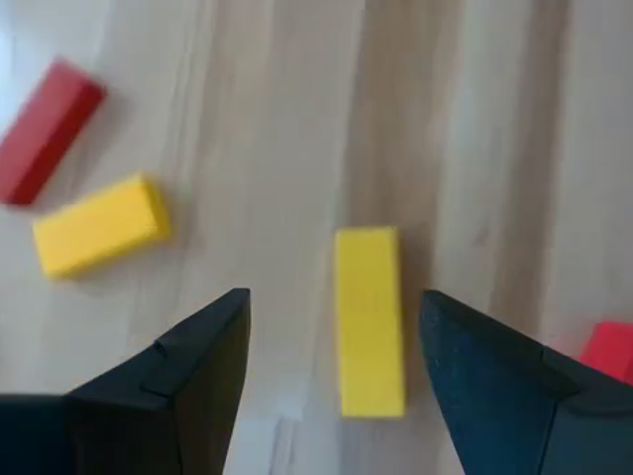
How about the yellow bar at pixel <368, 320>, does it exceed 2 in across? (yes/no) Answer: no
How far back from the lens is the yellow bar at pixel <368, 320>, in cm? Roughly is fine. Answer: roughly 17 cm
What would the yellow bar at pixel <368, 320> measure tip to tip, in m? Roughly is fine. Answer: roughly 0.07 m
